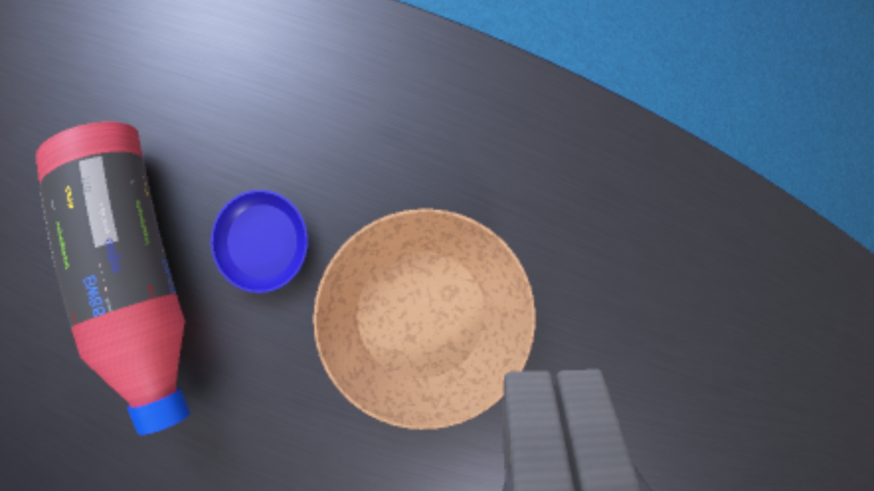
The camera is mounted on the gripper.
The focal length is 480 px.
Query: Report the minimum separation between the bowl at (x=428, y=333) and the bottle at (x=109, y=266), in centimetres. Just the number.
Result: 6.6
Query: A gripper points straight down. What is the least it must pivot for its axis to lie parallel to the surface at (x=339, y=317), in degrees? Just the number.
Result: 37
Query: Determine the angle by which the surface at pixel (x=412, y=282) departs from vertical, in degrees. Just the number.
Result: 90
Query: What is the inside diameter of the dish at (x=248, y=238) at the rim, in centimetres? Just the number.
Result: 4.8
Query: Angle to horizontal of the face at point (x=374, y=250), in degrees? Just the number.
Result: 53
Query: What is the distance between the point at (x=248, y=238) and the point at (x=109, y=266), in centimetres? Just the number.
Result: 7.4
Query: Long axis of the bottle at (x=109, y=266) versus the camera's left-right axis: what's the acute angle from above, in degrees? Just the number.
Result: 72
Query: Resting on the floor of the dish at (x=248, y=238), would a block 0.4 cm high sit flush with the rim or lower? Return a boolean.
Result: true
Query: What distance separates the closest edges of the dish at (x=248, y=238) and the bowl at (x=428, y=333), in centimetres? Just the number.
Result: 2.1
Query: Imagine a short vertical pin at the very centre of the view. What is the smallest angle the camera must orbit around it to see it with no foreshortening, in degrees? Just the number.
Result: 83
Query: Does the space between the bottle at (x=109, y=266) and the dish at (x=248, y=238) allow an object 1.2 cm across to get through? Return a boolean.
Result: true
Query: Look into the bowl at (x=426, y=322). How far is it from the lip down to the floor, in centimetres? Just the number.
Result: 2.5
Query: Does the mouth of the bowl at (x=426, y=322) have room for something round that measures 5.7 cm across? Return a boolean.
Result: true
